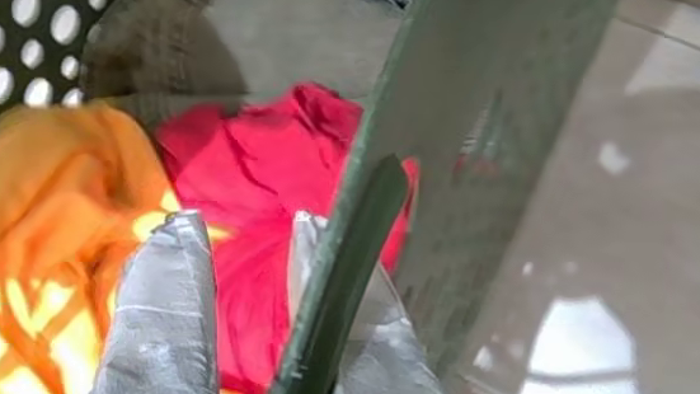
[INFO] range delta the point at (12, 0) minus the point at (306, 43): -11.3 centimeters
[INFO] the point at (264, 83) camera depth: 40.7 centimeters
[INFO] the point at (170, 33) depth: 40.2 centimeters
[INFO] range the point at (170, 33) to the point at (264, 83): 5.3 centimeters
